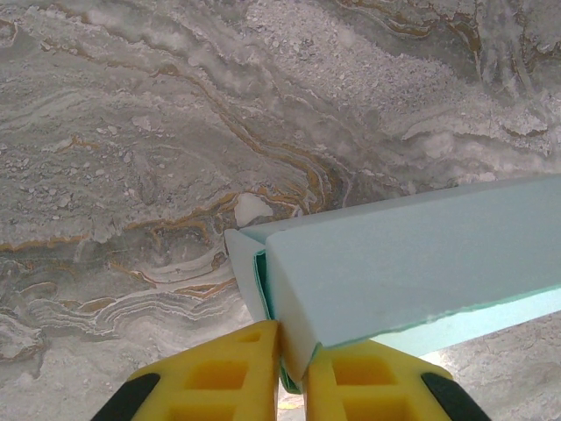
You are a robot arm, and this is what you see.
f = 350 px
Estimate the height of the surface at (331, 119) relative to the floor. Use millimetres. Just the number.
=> 0
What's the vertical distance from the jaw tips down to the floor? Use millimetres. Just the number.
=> 103
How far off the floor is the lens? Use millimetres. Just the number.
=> 196
